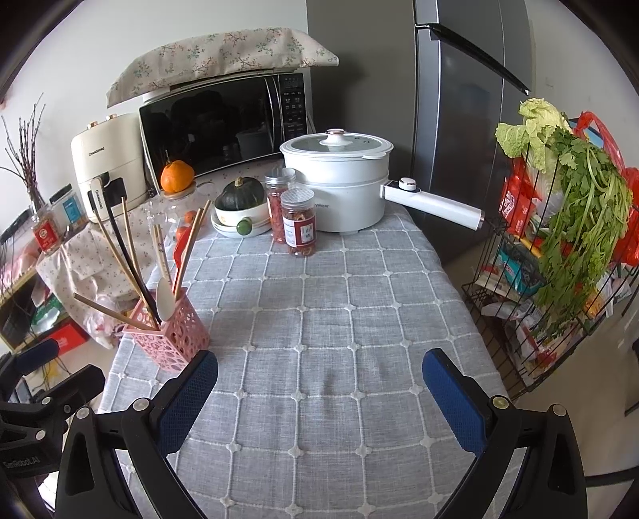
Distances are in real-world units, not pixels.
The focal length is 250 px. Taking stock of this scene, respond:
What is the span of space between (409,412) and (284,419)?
145mm

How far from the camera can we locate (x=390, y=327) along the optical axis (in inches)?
13.35

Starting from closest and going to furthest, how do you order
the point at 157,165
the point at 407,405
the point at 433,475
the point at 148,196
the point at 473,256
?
the point at 433,475, the point at 407,405, the point at 157,165, the point at 148,196, the point at 473,256

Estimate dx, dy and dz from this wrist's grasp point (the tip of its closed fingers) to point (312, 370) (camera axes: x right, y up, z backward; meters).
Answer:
(-0.012, -0.077, -0.167)

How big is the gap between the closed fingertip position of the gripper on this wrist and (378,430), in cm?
17.7

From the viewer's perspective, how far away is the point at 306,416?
250 millimetres

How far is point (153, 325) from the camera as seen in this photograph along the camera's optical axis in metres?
0.273

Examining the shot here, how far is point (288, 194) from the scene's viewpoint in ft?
1.324

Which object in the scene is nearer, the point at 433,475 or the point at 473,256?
the point at 433,475

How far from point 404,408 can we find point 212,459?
23.2 cm

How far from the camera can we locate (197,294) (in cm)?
39.9

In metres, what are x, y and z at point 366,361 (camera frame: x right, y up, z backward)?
(0.058, -0.104, -0.301)

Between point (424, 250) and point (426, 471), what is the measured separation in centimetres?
39.1

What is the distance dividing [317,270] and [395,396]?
0.250 metres

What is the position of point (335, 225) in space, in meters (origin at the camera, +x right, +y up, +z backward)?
(0.028, 0.111, -0.485)

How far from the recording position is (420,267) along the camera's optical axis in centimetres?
42.3

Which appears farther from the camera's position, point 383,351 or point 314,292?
point 314,292

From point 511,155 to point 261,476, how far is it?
0.522 meters

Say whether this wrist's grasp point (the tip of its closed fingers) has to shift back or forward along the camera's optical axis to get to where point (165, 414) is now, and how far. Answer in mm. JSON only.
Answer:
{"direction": "back", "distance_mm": 68}

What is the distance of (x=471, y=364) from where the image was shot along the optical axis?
274 millimetres

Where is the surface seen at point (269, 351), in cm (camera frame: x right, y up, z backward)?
(-7.1, -9.5, -31.9)

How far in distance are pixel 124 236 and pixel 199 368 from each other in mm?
713

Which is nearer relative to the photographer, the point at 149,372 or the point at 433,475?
the point at 433,475

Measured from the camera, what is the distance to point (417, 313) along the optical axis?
0.351m

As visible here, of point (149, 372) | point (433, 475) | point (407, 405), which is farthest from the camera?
point (149, 372)

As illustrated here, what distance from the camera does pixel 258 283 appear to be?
0.415 meters

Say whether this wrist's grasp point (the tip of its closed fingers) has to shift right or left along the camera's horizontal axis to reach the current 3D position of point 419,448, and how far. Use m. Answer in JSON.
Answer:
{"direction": "right", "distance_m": 0.106}
